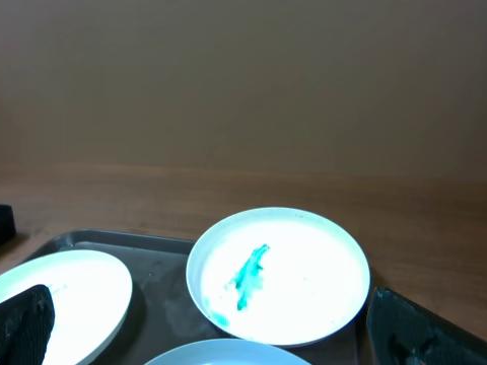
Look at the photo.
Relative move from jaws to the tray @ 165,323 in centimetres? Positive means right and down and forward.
[-4.5, 18.9, 16.2]

